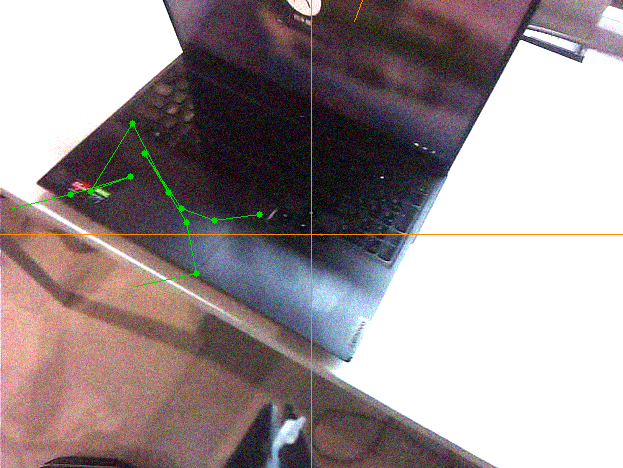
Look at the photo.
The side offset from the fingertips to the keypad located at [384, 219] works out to seventy-one millimetres right.
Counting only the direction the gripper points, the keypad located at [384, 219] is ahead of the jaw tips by three hundred thirty-one millimetres.
